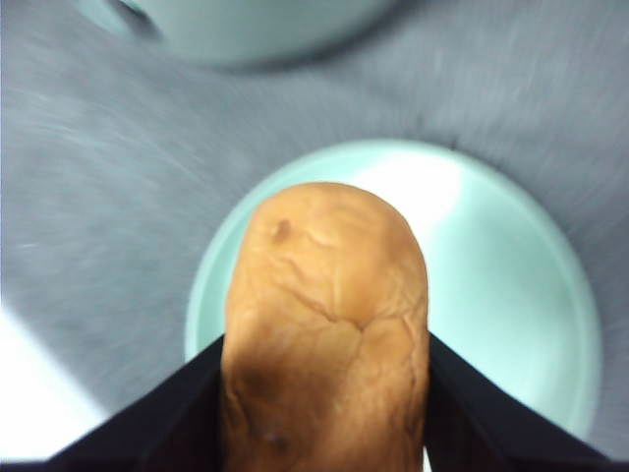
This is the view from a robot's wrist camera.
* **pixel of the potato:** (324, 325)
* **d(the point at (366, 79), the point at (136, 192)):** 16.1 cm
* **closer to viewer the green plate at (511, 296) vs the point at (48, 352):** the green plate at (511, 296)
* **closest to lens, the point at (108, 195) or the point at (218, 312):** the point at (218, 312)
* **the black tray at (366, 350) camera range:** black tray not found
